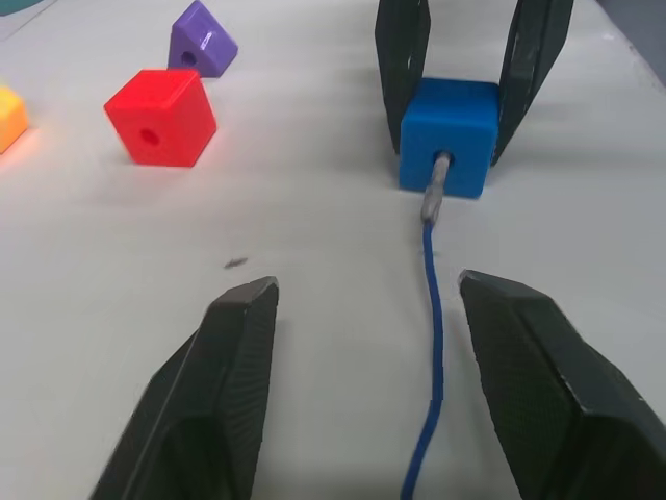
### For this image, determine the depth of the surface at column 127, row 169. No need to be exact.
178 millimetres

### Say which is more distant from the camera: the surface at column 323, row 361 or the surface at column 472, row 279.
The surface at column 323, row 361

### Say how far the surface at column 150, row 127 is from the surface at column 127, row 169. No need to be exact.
29 millimetres

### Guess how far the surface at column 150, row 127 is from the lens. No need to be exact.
160 millimetres

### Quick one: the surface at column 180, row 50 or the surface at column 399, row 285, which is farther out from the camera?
The surface at column 180, row 50

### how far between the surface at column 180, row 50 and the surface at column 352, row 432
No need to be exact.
203 millimetres

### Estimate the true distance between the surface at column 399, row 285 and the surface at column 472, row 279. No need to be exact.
35 millimetres

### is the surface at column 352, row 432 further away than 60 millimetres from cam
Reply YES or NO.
YES

